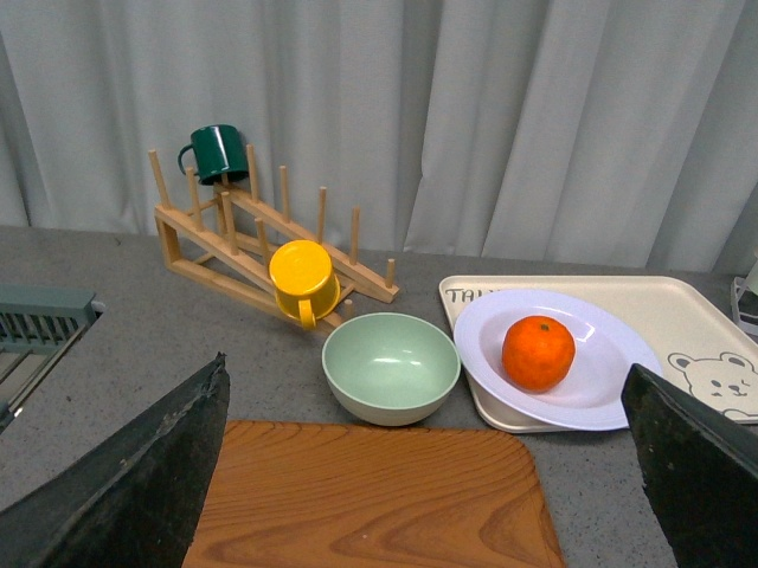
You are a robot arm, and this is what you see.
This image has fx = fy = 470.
the orange_width (inches): 3
sensor-to-plate distance (inches): 21
Euclidean distance the plate at (604, 379) to the orange at (539, 353) (inches): 5
depth to the orange (inches): 18
measured depth of the wooden board (inches): 15
